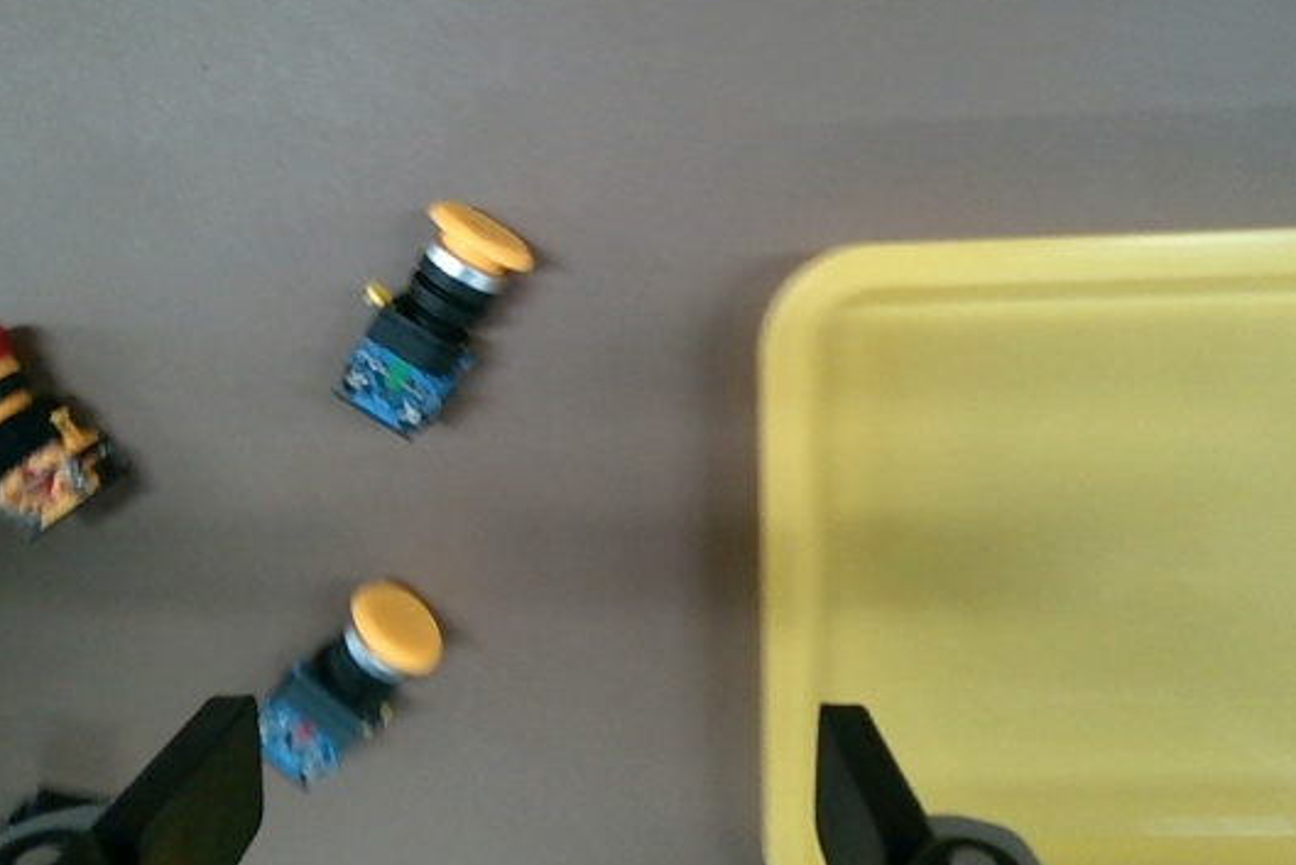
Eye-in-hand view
How long do you think the yellow button located at (395, 621) is, in mm?
Roughly 40 millimeters
Find the depth of the yellow button located at (395, 621). [mm]
Roughly 354 millimeters
